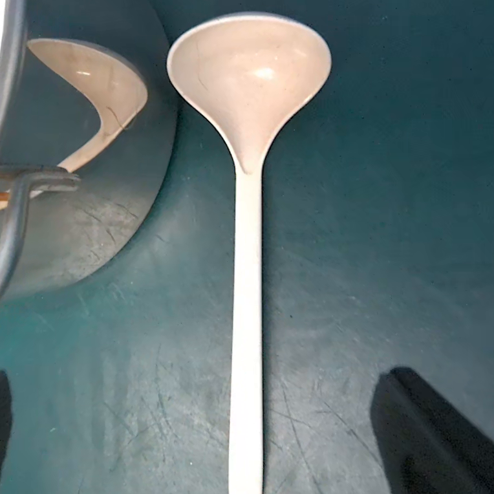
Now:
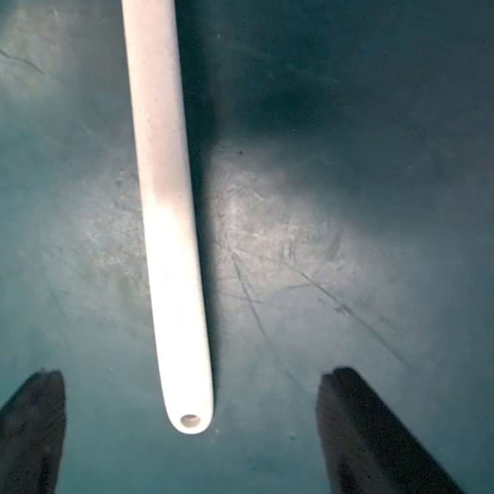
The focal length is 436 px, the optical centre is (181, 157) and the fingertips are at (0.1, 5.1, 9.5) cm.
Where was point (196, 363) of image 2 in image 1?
[255, 458]
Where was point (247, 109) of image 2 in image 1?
[296, 291]
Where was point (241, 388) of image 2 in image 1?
[282, 488]
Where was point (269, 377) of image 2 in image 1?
[302, 482]
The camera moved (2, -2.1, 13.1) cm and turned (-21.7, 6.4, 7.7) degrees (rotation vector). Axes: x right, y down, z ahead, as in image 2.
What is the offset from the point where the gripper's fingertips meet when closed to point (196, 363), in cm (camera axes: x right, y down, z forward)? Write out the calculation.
Same point in image 1: (255, 458)
Lens distortion: small, but non-square pixels can throw off triangulation
Depth by eye ~ 16.7 cm
Right of the camera ~ 0.6 cm
Down from the camera ~ 7.4 cm
From the fingertips = (right, down, depth) - fingertips = (0.6, 7.4, 16.7) - (0.1, 5.1, 9.5) = (0.5, 2.3, 7.2) cm
Would the fingertips close on that exact spot? no
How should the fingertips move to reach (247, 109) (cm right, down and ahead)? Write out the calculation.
Same point in image 1: (296, 291)
Lens distortion: small
Corrected for the turn = (296, 291) rotated by (21.7, -6.4, -7.7) degrees = (247, 109)
Disparity in x = 247 - 247 = 0 px, too small to triangulate
Depth by eye ~ 15.0 cm
Right of the camera ~ 2.3 cm
Down from the camera ~ -1.5 cm
From the fingertips = (right, down, depth) - fingertips = (2.3, -1.5, 15.0) - (0.1, 5.1, 9.5) = (2.2, -6.6, 5.5) cm
Would the fingertips close on that exact spot? no
